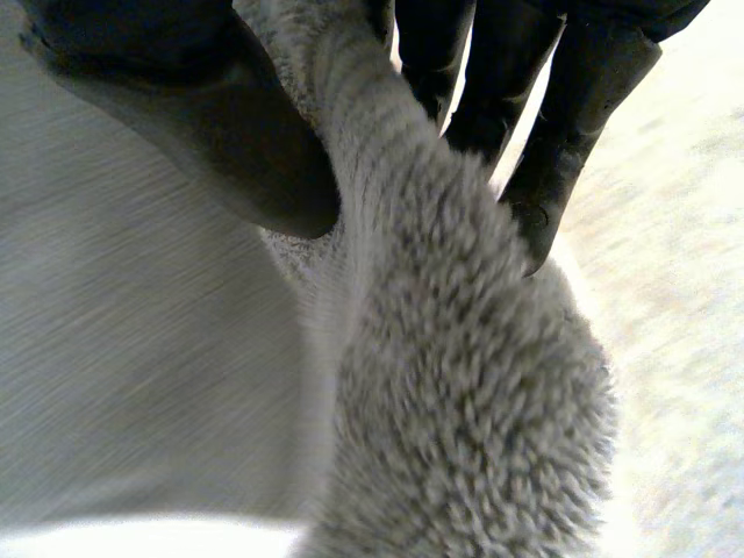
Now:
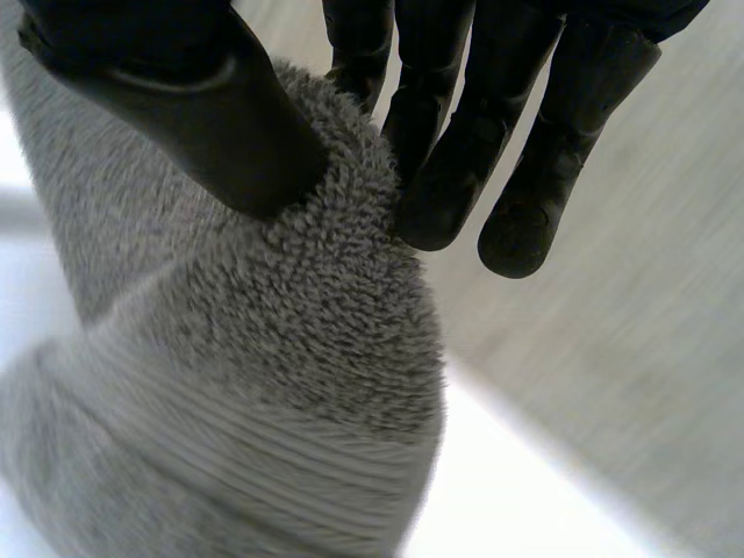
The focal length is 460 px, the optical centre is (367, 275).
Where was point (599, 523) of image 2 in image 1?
out of view
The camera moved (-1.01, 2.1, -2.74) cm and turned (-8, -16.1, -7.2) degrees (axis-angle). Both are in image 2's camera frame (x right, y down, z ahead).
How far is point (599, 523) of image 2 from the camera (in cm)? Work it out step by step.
Same point in image 1: out of view, so can't triangulate
Depth: about 54.6 cm
